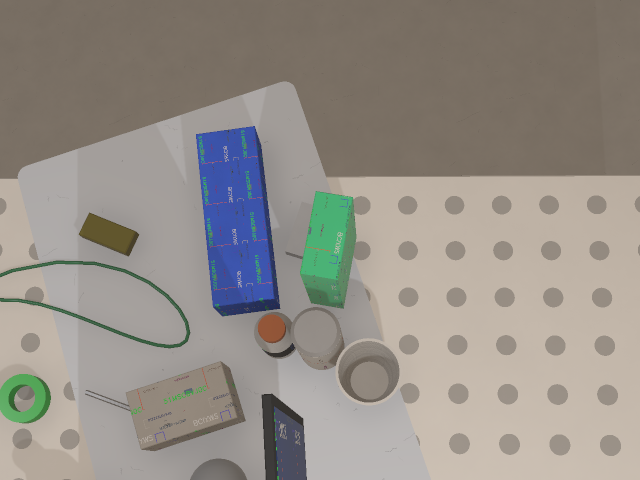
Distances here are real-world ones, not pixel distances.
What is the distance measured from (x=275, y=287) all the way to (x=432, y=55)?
1210 millimetres

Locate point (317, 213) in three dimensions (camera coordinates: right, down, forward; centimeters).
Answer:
(-0.3, -2.7, 100.0)

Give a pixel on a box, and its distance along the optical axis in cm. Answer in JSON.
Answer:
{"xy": [237, 222], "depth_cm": 111.4}

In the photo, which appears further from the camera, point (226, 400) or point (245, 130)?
point (245, 130)

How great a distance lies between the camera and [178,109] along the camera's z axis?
2200 millimetres

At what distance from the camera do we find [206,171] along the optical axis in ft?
3.709

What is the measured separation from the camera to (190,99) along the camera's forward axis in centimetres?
220.4

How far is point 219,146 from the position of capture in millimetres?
1137

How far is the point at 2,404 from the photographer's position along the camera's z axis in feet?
3.705

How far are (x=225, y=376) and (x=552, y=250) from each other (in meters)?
0.415

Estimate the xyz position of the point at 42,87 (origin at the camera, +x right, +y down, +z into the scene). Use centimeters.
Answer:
(-64.0, -35.2, 223.2)

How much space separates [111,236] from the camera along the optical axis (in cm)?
117.0

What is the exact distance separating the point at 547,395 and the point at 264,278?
1.157 feet

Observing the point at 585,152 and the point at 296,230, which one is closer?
the point at 296,230

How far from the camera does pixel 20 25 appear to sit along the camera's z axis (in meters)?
2.273

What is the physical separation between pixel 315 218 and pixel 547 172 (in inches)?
48.44

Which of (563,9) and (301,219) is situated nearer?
(301,219)

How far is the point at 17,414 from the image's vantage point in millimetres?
1125
